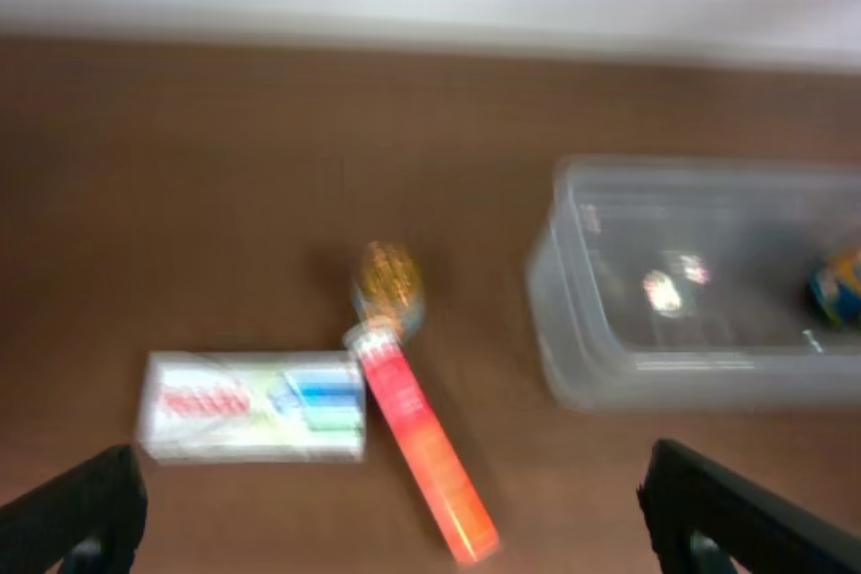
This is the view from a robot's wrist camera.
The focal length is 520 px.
The lateral move that lines the hand up with the small gold-lidded jar at x=388, y=279 is five millimetres to the left.
Along where the gripper points, the separation between its tips and the small gold-lidded jar at x=388, y=279 is two hundred thirty-two millimetres.
